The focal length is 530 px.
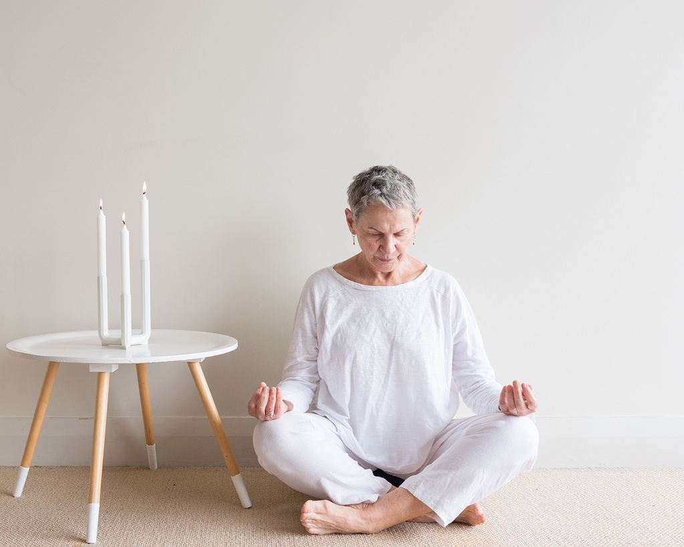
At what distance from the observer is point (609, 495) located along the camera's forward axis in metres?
1.54

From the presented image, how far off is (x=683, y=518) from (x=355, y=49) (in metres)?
1.63

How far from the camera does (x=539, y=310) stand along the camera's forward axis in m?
1.75

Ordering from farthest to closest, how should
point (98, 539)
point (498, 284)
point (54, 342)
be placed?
1. point (498, 284)
2. point (54, 342)
3. point (98, 539)

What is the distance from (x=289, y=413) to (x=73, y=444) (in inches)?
32.6

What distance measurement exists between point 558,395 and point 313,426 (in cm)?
88

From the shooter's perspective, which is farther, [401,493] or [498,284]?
[498,284]

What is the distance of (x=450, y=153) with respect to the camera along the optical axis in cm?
171

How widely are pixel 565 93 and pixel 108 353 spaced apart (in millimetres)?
1561

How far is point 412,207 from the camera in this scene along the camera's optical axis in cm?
142

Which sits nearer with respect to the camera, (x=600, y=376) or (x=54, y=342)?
(x=54, y=342)

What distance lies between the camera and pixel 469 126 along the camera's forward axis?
5.59ft

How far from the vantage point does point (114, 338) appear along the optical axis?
1.38 metres

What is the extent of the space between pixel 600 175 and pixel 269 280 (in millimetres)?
1133

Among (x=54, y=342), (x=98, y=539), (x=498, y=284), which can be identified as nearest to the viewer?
(x=98, y=539)

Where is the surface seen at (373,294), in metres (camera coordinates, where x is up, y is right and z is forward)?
(-0.06, 0.09, 1.50)

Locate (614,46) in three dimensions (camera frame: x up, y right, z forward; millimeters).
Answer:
(731, 878, 1705)

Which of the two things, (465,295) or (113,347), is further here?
(465,295)

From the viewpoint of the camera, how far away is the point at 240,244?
5.61 feet

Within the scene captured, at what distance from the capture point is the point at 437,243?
172 centimetres

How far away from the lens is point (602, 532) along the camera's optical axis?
1.31 metres

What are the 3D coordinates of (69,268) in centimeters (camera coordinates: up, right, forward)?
(1, -87, 170)

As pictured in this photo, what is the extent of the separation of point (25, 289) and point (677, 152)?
216cm
